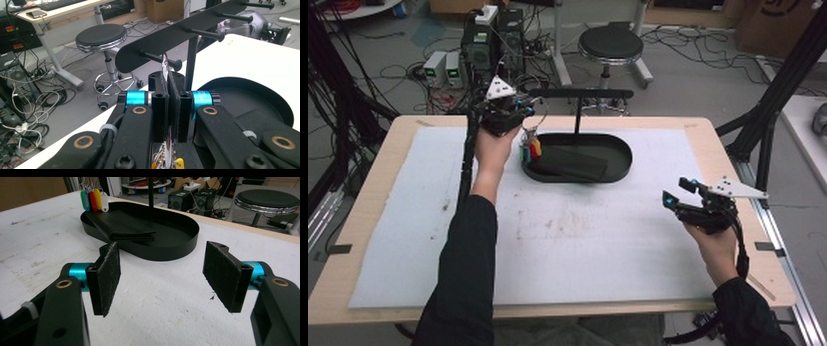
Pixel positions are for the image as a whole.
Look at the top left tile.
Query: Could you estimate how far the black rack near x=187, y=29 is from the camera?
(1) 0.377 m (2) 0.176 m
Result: 2
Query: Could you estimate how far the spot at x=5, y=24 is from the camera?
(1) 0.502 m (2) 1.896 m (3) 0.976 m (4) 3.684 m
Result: 2
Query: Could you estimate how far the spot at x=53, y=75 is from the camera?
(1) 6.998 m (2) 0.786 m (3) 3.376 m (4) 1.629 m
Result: 4
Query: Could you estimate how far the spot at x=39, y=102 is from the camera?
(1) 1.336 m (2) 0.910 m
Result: 1
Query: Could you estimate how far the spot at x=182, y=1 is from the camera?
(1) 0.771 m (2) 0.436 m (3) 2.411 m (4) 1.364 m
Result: 3
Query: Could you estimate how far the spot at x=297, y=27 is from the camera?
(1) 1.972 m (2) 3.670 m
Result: 1
